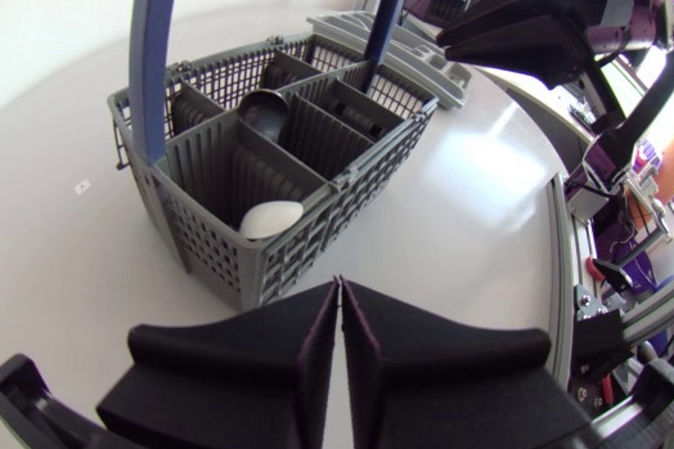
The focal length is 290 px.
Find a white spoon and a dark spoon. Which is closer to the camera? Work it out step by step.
White spoon: at (273, 218), depth ~ 11.5 cm
Dark spoon: at (261, 111), depth ~ 16.0 cm
Compare the depths: 11.5 < 16.0
Closer: white spoon
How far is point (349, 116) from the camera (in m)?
0.228
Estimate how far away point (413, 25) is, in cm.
114.9
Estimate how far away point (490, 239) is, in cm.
32.0
